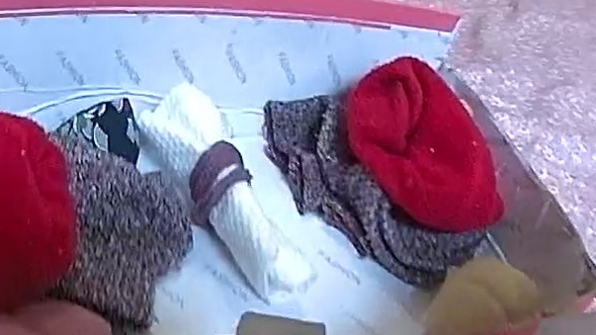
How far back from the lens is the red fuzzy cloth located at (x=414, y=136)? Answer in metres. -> 0.259
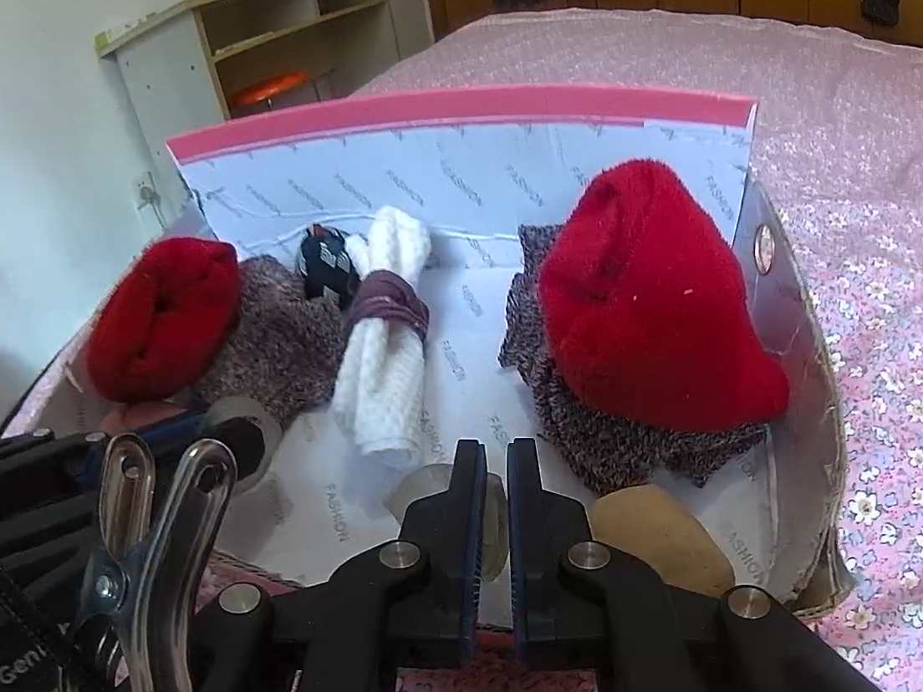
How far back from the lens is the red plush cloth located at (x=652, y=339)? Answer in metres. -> 0.130
